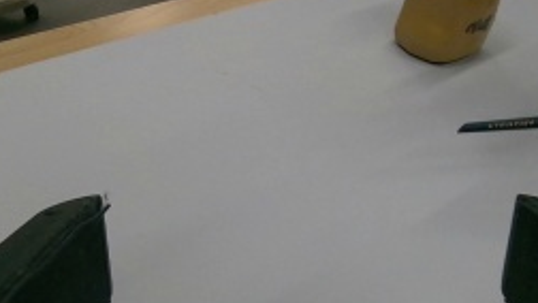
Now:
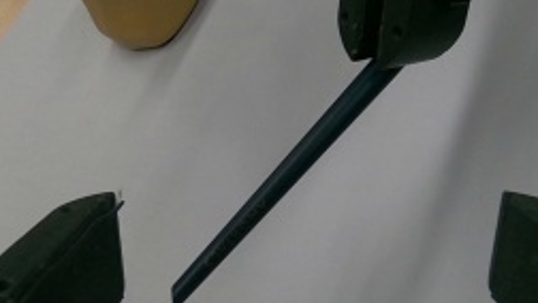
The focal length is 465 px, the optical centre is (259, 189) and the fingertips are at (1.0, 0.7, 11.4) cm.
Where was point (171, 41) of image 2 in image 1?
[441, 64]
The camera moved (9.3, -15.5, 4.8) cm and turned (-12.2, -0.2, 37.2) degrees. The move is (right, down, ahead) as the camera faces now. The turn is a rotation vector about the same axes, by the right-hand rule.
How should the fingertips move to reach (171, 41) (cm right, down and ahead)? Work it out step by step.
Same point in image 1: (441, 64)
Lens distortion: small
Without the rotation = (441, 64) rotated by (12.2, 0.2, -37.2) degrees = (304, -143)
Shift in y = -143 − 41 = -184 px
Pixels from centre = -143 − 189 = -332 px
Depth = (focal length × move down − pixels from centre × move ahead) / shift = (465 × (-15.5) − (-332) × 4.8) / (-184) = (-7207.5 − (-1593.6)) / (-184) = -5613.9 / (-184) = 30.5 cm
Right of the camera = (x − centre x) × depth / focal length = (171 − 259) × 30.5 / 465 = -5.8 cm
Down from the camera = (y − centre y) × depth / focal length = (41 − 189) × 30.5 / 465 = -9.7 cm
Offset = (right, down, depth) − fingertips = (-5.8, -9.7, 30.5) − (1.0, 0.7, 11.4) = (-6.8, -10.4, 19.1) cm
Between the fingers? no
